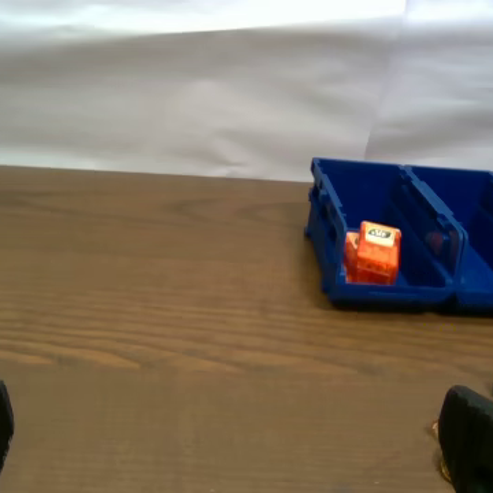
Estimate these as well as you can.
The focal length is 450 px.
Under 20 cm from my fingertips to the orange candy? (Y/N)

N.

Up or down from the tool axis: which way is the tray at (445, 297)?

Down.

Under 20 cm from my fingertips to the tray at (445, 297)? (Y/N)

N.

